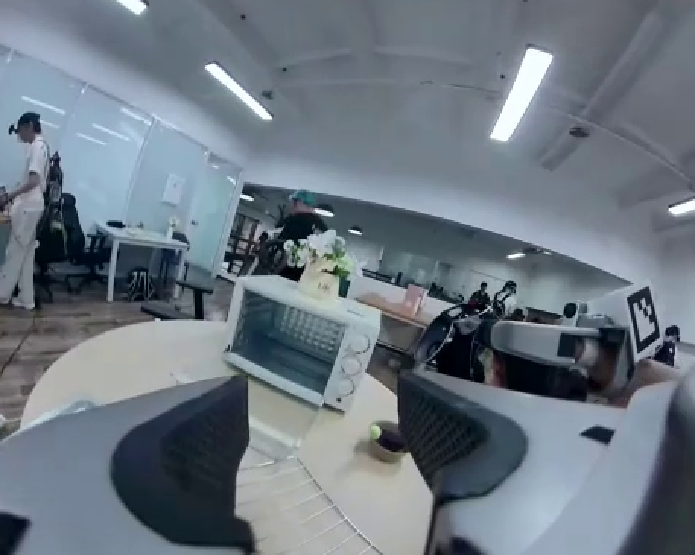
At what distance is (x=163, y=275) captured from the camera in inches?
114.76

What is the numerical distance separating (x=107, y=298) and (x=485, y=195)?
203.48 inches

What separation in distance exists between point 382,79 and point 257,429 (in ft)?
12.570

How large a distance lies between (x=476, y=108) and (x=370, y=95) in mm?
1611

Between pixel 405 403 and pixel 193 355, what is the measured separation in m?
0.740

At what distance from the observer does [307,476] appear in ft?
1.197

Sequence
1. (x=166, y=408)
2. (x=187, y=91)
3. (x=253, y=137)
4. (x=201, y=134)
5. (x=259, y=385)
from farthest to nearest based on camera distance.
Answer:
(x=253, y=137) > (x=201, y=134) > (x=187, y=91) > (x=259, y=385) > (x=166, y=408)

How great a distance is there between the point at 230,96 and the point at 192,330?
4.421 meters

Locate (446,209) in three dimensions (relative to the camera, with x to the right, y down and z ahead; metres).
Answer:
(1.515, -1.023, 3.319)

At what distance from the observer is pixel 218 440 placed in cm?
6.2

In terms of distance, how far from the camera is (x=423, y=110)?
3.016 metres

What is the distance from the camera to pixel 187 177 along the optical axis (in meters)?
3.214

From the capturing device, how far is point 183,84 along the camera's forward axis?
2.377 m

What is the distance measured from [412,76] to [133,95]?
3.909 metres

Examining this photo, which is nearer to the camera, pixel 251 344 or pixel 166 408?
pixel 166 408

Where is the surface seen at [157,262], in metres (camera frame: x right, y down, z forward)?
(-2.905, -0.207, 2.852)

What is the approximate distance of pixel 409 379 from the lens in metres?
0.087

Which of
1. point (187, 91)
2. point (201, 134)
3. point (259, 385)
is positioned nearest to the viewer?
point (259, 385)

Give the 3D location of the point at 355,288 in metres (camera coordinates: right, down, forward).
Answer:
(0.122, 0.170, 3.653)

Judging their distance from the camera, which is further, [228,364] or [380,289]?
[380,289]

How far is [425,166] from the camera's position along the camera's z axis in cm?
335.3

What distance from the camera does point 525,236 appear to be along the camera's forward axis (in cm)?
300.9

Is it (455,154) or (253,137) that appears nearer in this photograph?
(455,154)
